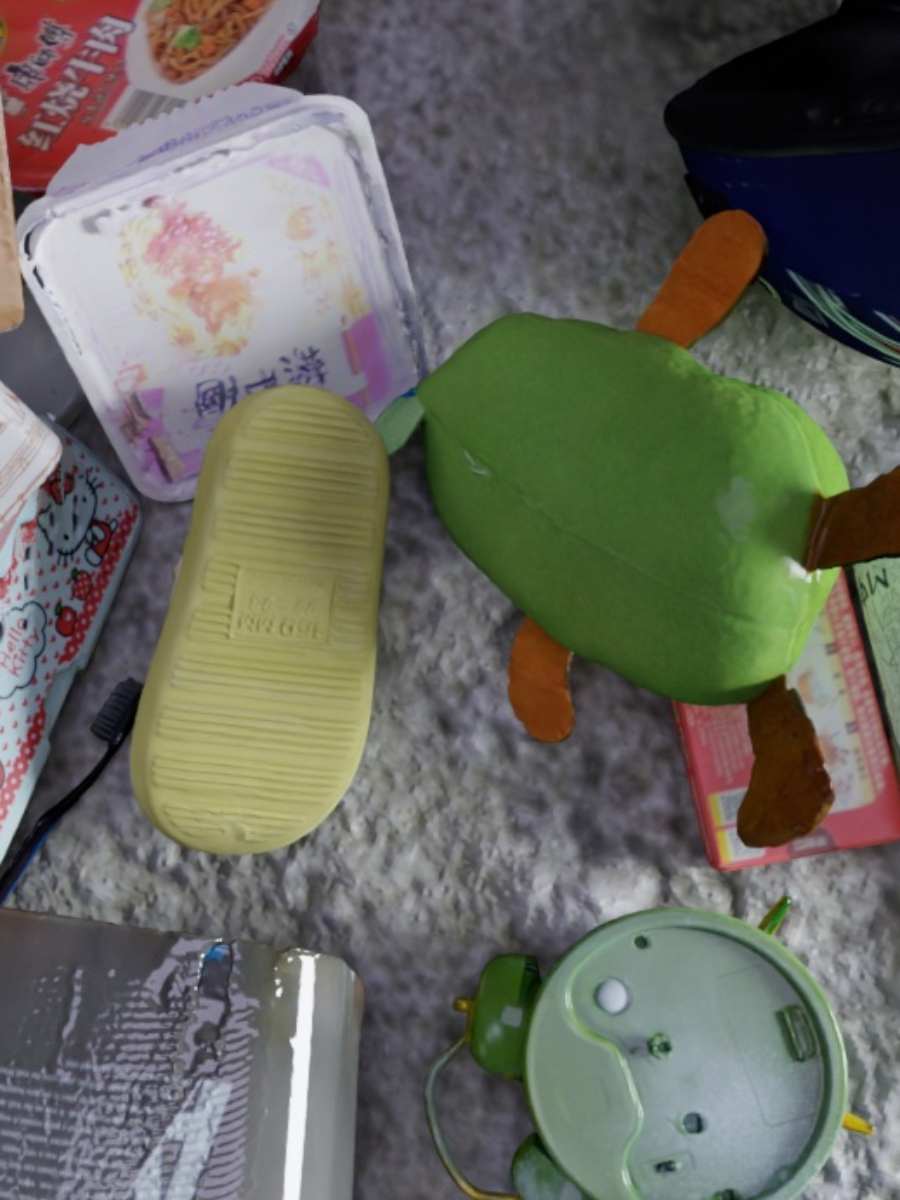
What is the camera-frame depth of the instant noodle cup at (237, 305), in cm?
63.7
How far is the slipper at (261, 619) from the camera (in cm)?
64.8
